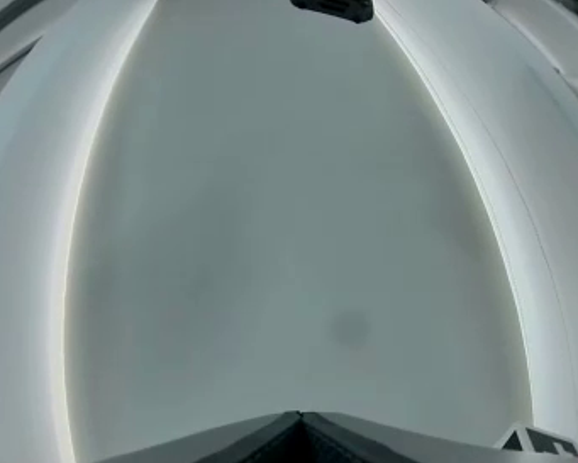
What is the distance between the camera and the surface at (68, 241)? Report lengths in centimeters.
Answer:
41.2 centimeters
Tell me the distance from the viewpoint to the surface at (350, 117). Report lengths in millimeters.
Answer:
469 millimeters
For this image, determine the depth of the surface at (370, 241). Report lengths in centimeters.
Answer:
36.8 centimeters
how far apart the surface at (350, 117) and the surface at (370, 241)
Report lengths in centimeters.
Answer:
24.8 centimeters
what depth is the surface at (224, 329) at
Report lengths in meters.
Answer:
0.331 meters
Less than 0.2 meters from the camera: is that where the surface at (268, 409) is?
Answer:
No
